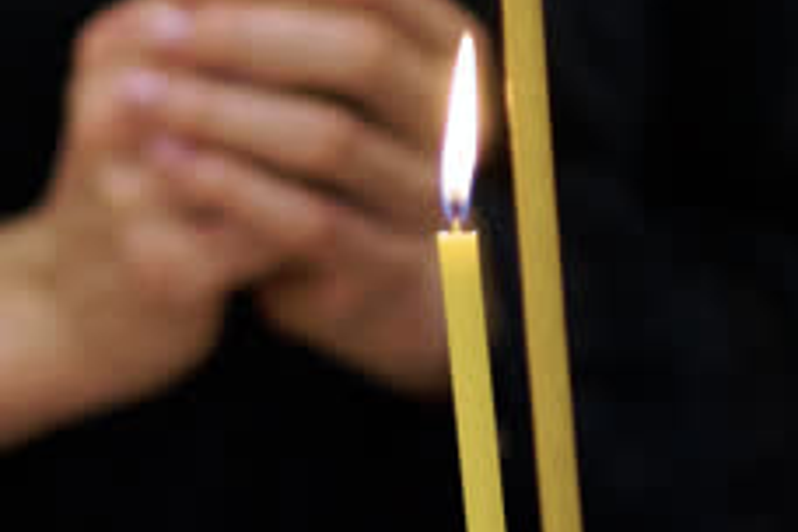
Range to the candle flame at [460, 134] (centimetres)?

61.7 centimetres

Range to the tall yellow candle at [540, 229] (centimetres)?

55.1 centimetres

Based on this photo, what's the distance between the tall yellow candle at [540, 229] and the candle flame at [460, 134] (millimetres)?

70 millimetres

